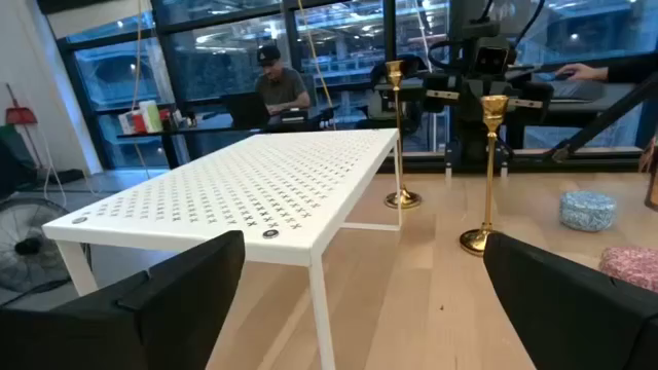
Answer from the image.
gap between jaw tips and the gold candle stick holder @ <495, 103>, in inches? Don't use digits. sixteen inches
